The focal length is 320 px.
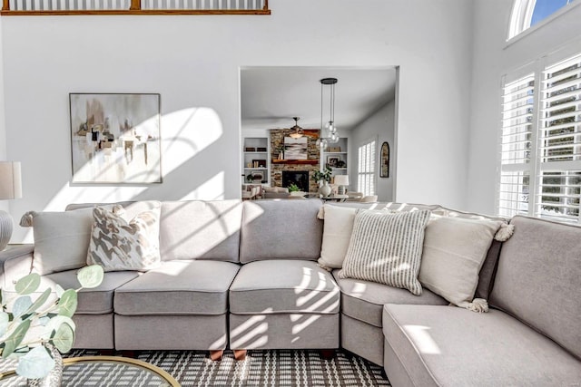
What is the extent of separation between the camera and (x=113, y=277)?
196 centimetres

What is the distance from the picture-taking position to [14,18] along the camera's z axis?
134 inches

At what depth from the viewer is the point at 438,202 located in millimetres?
3594

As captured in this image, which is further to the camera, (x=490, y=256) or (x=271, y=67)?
(x=271, y=67)

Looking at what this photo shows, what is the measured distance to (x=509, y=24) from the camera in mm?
2824

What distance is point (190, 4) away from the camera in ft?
11.5

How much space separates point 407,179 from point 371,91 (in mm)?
2997

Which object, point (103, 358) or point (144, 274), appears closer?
point (103, 358)

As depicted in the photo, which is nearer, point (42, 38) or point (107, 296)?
point (107, 296)

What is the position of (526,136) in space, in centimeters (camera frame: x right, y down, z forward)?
(193, -47, 261)

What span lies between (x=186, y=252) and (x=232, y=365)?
868mm

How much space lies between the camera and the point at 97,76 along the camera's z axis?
344cm

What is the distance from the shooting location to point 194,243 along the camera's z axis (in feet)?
7.75

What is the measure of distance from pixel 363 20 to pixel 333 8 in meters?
0.34

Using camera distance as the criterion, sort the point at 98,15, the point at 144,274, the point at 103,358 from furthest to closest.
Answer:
the point at 98,15 > the point at 144,274 > the point at 103,358

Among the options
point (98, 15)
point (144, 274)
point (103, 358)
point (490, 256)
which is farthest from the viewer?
point (98, 15)

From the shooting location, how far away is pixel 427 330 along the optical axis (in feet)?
4.41

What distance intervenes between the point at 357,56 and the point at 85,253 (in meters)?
3.10

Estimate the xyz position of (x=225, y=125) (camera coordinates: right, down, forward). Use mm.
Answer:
(-712, -746, 3510)

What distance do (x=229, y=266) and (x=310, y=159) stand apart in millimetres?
8507

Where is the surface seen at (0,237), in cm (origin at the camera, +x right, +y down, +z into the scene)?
(-231, 35, 255)

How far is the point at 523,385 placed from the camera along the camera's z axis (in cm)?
100

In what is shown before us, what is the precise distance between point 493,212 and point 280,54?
105 inches
